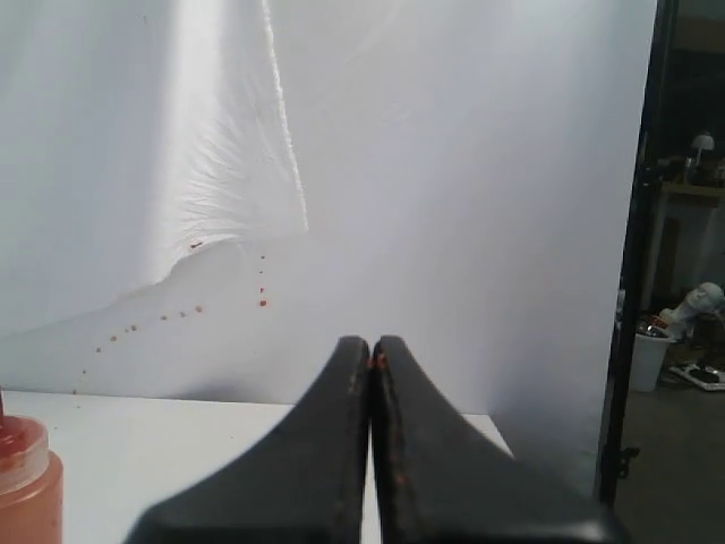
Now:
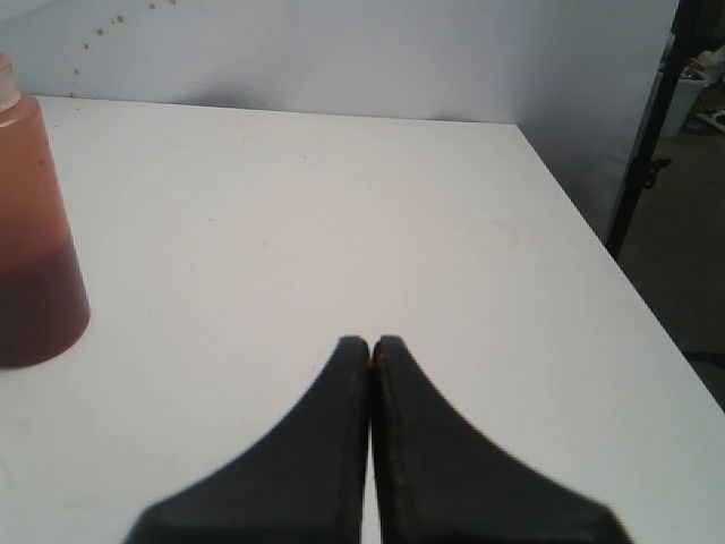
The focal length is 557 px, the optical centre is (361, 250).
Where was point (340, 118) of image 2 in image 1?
hidden
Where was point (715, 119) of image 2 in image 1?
[688, 373]
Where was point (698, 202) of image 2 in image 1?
[688, 462]
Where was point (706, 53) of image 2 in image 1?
[666, 311]
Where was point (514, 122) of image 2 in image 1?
[487, 413]
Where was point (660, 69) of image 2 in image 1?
[612, 370]
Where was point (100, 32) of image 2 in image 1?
[113, 338]
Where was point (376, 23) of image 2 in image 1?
[358, 328]
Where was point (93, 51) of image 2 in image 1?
[104, 354]
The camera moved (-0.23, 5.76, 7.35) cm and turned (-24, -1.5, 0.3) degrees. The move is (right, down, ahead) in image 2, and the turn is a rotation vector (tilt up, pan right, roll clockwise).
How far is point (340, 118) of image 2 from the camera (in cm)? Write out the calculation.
Same point in image 1: hidden, so can't triangulate
Depth ≈ 71.4 cm
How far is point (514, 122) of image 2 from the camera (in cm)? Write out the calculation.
Same point in image 1: (487, 413)
Lens distortion: small
With the camera's turn undone = (487, 413) rotated by (24, 1.5, -0.3) degrees = (499, 174)
Parallax in y = 174 - 122 = 52 px
Pixels from centre = 174 - 250 = -76 px
Depth = (focal length · move down - pixels from centre · move ahead) / parallax = (557 · 5.76 - (-76) · 7.35) / 52 = (3208.32 - (-558.6)) / 52 = 3766.92 / 52 = 72.4 cm
